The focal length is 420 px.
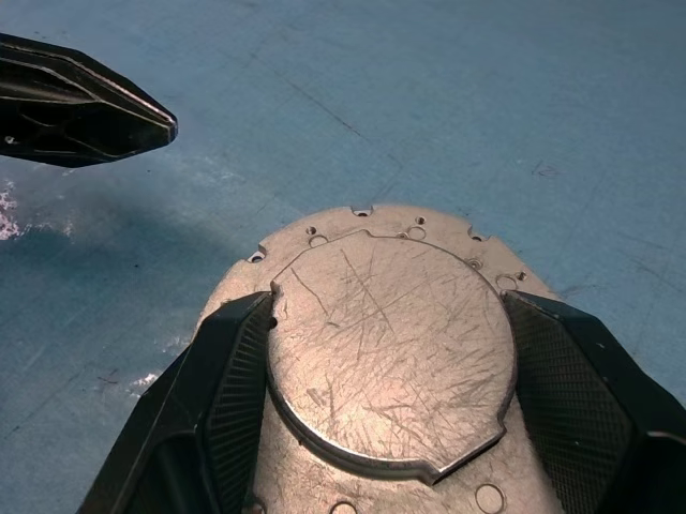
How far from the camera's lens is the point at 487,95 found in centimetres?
22.1

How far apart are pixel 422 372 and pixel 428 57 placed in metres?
0.204

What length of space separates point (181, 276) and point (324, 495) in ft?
0.321

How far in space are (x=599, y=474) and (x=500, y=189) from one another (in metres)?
0.138

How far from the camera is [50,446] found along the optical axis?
0.116 meters

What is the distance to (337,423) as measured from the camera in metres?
0.084

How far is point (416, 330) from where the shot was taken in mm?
96

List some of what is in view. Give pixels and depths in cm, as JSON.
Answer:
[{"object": "blue table", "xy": [450, 96], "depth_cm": 21.9}, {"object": "motor housing", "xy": [386, 354], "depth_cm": 9.3}]

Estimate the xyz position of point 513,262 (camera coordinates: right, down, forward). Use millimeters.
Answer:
(47, 1, 114)

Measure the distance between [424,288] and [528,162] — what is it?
0.410ft

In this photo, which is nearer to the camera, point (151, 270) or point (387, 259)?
point (387, 259)

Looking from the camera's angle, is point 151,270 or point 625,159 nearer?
point 151,270

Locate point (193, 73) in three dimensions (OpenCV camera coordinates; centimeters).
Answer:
(-7.5, -9.7, 22.1)

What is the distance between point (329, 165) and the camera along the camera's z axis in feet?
0.618

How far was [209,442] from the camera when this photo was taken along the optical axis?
0.063m

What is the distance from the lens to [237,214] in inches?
6.76

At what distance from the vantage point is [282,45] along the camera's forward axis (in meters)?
0.239

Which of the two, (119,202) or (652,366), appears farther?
(119,202)
